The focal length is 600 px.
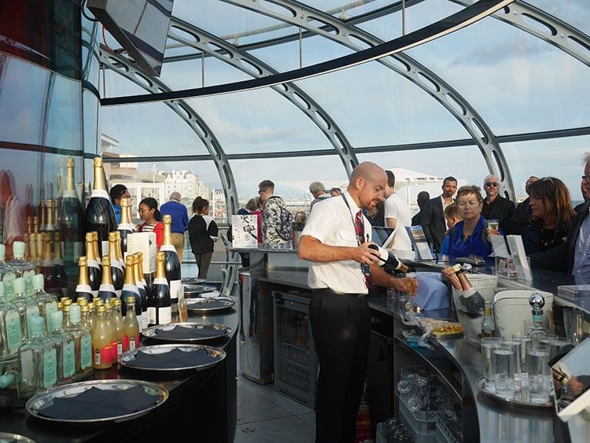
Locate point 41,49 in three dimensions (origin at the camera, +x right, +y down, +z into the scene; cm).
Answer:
(-97, -66, 232)

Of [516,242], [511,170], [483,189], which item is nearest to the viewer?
[516,242]

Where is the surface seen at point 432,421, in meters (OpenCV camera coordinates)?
(0.71, 1.03, 3.11)

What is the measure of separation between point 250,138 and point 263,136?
286 millimetres

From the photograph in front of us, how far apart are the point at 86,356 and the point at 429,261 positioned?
108 inches

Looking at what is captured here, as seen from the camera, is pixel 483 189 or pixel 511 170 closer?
pixel 483 189

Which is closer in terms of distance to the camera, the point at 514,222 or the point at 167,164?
the point at 514,222

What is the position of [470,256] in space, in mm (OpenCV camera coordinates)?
(1252, 247, 4305)

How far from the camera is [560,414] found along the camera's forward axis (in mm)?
1174

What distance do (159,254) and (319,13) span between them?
6.69m

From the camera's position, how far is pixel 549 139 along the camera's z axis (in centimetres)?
852

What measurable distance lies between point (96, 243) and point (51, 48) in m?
0.80

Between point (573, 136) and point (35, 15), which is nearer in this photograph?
point (35, 15)

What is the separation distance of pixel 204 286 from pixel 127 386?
2127 millimetres

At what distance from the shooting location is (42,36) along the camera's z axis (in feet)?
7.60

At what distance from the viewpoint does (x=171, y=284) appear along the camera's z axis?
2.70 m

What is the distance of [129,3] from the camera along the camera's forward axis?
9.33 feet

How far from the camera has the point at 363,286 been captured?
340 centimetres

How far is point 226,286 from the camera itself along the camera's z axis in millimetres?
11906

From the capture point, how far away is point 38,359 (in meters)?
1.60

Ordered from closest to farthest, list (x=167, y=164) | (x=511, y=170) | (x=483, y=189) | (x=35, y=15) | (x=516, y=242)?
(x=35, y=15)
(x=516, y=242)
(x=483, y=189)
(x=511, y=170)
(x=167, y=164)

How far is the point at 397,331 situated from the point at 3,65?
8.08 feet

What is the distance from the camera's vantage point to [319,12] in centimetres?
839
